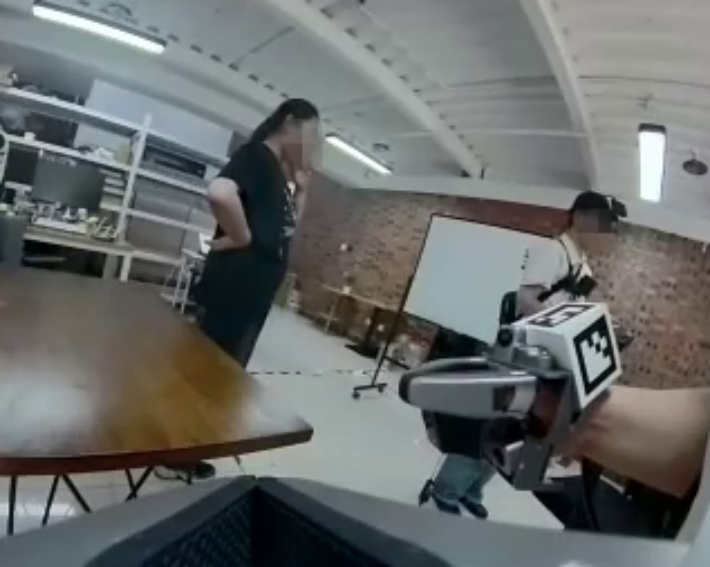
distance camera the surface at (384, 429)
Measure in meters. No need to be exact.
2.64 m
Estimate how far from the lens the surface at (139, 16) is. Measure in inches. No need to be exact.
97 in
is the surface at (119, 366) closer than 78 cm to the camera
Yes
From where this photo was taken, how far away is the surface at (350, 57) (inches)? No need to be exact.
107 in
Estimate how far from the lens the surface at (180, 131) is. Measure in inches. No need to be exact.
158 in
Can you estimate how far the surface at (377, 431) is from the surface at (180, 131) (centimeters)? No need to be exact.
435 cm
